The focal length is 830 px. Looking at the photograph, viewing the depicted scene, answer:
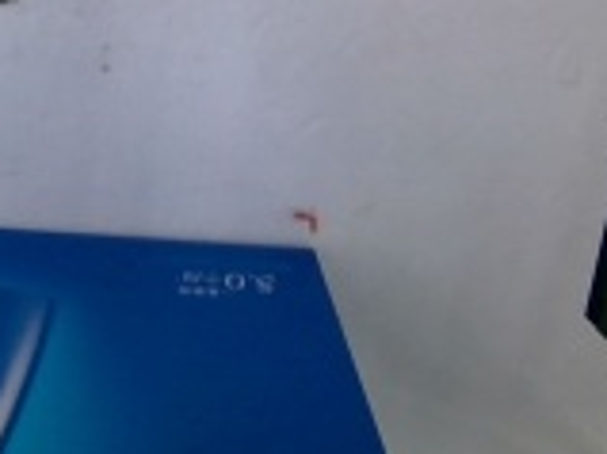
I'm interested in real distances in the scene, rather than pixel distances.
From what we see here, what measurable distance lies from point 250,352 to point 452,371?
5.04 inches

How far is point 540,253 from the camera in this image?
1.111 ft

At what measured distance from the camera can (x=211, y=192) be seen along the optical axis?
304mm

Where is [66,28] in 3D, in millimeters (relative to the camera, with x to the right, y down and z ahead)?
(-80, -67, 267)

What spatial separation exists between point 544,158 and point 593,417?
0.12m

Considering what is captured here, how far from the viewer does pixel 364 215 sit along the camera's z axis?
31.9 centimetres

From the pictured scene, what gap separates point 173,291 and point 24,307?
0.05 m

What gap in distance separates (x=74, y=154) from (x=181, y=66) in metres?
0.05

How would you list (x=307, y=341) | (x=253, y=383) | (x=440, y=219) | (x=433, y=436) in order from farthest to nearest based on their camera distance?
(x=433, y=436) > (x=440, y=219) > (x=307, y=341) > (x=253, y=383)

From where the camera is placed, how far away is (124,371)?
233 mm

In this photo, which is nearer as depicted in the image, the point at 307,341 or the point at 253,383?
the point at 253,383

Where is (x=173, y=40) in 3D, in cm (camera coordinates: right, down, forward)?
(-4.4, -6.4, 27.6)

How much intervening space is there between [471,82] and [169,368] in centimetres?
14.6

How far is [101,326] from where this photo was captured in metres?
0.25

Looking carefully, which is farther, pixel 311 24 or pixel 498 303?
pixel 498 303

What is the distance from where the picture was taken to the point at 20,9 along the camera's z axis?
262mm

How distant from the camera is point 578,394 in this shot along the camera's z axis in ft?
1.22

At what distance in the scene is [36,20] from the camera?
265 mm

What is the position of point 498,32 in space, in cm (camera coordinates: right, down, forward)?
(6.4, -6.7, 29.5)

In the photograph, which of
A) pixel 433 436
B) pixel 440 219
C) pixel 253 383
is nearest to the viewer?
pixel 253 383

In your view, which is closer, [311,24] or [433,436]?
[311,24]

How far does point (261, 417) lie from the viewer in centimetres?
23.0

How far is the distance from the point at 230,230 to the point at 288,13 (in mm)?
84
